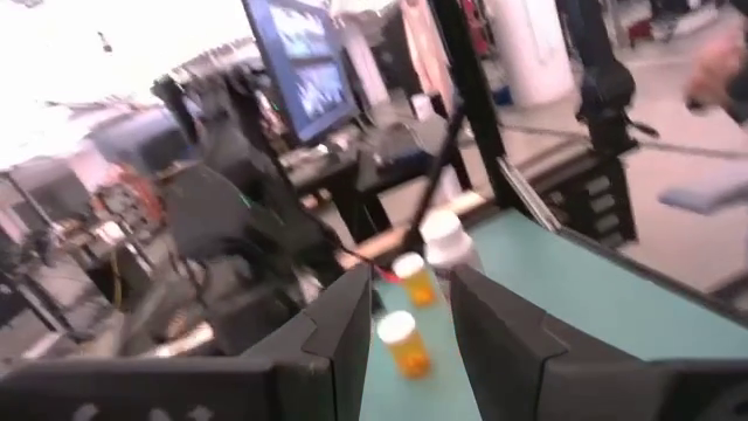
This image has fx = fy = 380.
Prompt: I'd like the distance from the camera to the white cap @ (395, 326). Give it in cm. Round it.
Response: approx. 45 cm

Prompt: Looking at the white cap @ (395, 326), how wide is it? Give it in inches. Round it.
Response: approx. 2 in

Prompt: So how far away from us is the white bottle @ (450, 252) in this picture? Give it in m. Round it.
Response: approx. 0.47 m

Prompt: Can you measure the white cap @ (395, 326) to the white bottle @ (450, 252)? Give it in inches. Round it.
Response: approx. 4 in

